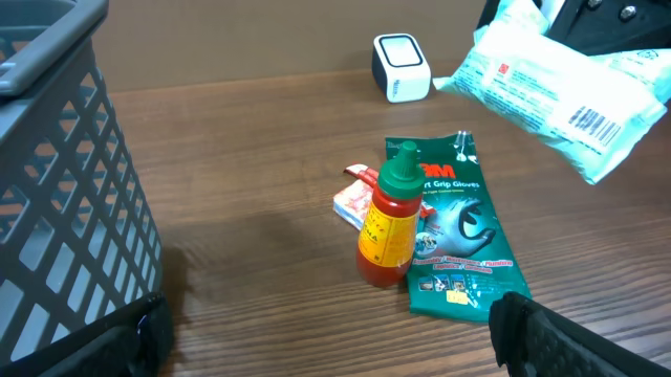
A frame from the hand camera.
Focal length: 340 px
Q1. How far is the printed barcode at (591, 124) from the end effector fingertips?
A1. 18.1 centimetres

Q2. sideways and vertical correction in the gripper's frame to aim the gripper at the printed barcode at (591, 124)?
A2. right 14.0 centimetres, up 2.3 centimetres

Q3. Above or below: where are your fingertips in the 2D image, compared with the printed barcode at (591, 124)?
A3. below

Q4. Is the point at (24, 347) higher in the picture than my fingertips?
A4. no

